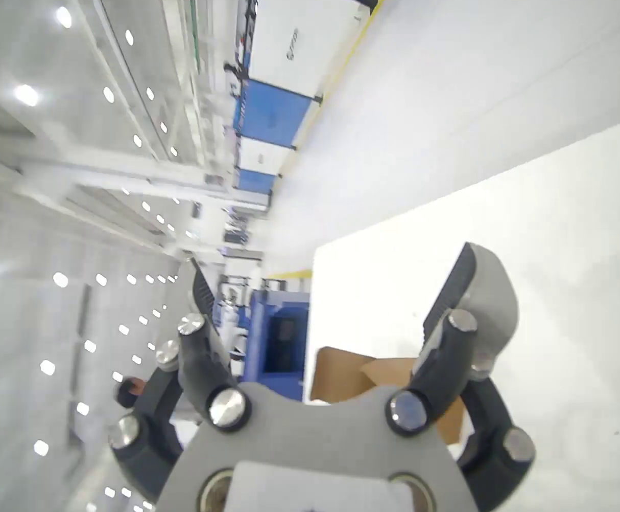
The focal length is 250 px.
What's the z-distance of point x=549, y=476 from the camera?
approximately 20.6 cm
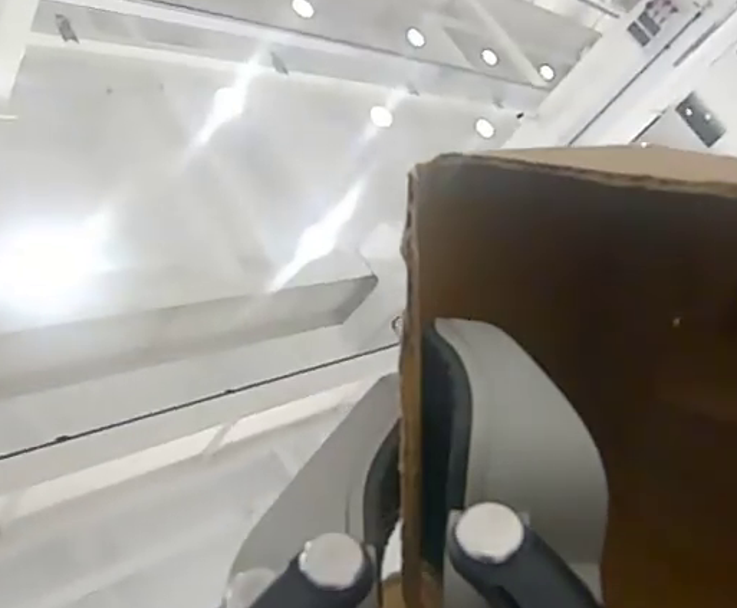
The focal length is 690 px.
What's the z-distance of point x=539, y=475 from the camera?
approximately 9.5 cm
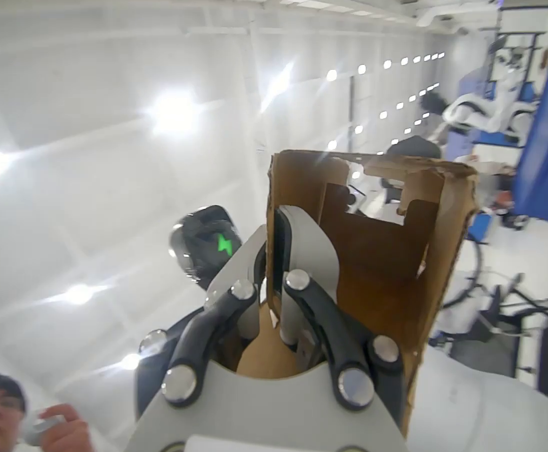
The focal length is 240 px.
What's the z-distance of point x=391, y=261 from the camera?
approximately 16.0 cm
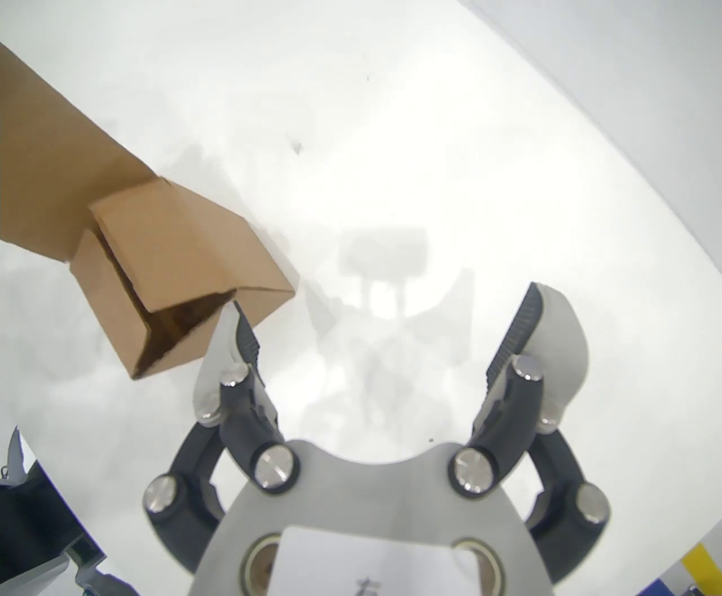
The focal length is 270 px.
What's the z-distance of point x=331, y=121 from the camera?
approximately 21.4 cm
